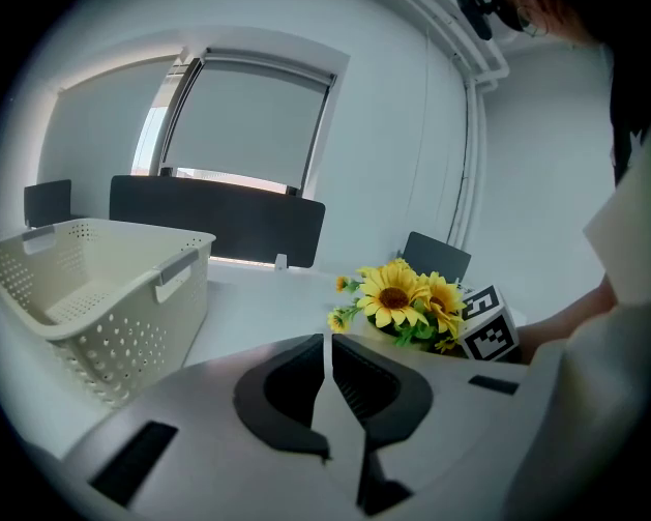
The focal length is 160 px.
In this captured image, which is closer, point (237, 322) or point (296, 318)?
point (237, 322)

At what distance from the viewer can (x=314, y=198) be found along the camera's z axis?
0.564 m

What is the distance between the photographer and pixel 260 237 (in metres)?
0.474

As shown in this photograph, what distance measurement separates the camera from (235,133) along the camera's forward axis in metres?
0.534

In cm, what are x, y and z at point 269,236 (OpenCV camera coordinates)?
(-17.9, -7.7, 48.3)

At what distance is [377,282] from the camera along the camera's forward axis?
0.633 feet

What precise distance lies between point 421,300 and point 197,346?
305 millimetres

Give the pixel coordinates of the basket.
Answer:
(98, 305)

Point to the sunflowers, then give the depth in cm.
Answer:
[397, 296], 17.6 cm

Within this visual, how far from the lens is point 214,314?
244 mm

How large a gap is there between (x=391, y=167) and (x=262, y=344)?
83.1 cm

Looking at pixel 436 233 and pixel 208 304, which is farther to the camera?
pixel 436 233

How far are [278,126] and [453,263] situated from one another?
4.254 feet

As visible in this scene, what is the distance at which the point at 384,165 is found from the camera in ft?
2.073

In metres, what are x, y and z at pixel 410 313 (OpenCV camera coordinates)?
(0.093, 0.058, 0.156)

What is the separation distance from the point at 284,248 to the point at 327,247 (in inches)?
8.07

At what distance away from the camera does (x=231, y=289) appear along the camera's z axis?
0.334m

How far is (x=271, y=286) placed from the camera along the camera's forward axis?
1.320 feet

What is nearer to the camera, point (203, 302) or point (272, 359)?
point (272, 359)
